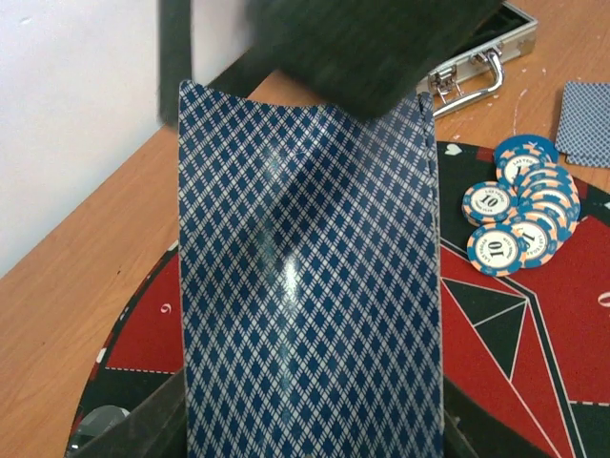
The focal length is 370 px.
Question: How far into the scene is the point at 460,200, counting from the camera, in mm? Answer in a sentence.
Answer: Relative to the camera, the point at 460,200 sits at a depth of 318 millimetres.

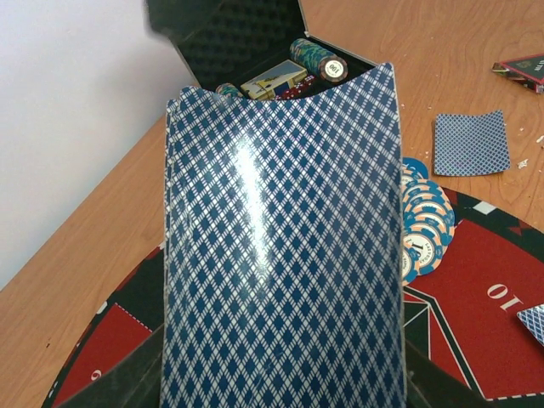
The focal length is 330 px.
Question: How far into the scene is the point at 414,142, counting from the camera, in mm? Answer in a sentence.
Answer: Relative to the camera, the point at 414,142 sits at a depth of 357 millimetres.

